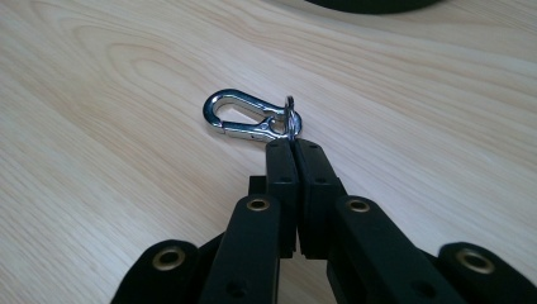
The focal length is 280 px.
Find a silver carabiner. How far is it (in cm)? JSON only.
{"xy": [260, 132], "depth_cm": 11.5}
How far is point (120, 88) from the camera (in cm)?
14.5
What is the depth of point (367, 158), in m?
0.121
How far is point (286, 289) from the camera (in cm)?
10.1
